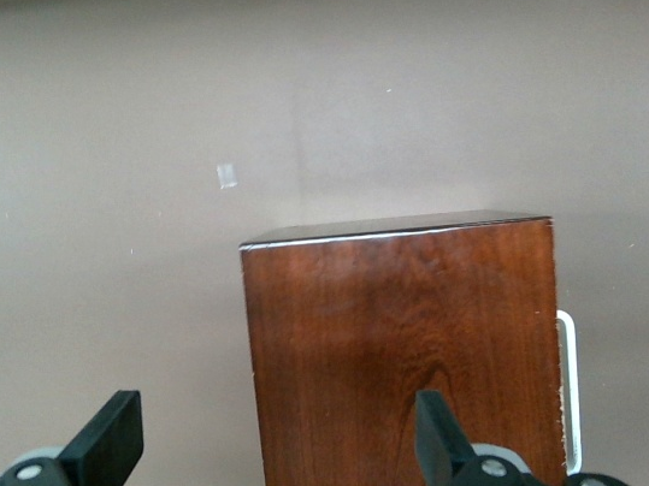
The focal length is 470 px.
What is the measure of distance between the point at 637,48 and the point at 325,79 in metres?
0.37

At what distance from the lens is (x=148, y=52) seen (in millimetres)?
585

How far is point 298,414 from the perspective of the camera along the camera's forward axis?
15.88 inches

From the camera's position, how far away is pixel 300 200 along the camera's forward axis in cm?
59.3

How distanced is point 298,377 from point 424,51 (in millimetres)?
413

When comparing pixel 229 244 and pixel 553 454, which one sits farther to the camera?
pixel 229 244

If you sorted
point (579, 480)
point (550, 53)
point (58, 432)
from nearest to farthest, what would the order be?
point (579, 480) < point (550, 53) < point (58, 432)

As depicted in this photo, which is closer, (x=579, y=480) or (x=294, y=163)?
(x=579, y=480)

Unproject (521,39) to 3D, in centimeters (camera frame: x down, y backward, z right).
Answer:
(-24.6, -56.0, 23.7)

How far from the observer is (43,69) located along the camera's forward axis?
0.59m

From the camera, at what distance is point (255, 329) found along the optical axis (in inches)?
15.67

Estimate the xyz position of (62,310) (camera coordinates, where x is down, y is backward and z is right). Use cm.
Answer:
(9.3, -62.6, -36.0)

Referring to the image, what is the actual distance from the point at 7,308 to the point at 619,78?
844 millimetres

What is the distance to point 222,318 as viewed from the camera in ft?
2.01

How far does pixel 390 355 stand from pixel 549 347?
0.13 metres

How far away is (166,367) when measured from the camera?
2.048 ft

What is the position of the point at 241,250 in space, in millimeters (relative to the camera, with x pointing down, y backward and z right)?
(7, -394, -71)

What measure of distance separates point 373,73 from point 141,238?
36.7 centimetres

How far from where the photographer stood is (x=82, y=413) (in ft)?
2.09

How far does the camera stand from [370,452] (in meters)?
0.40

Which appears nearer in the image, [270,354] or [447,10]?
[270,354]

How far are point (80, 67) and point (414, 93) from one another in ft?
1.43

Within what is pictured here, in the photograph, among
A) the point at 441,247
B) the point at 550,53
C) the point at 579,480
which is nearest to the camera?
the point at 579,480
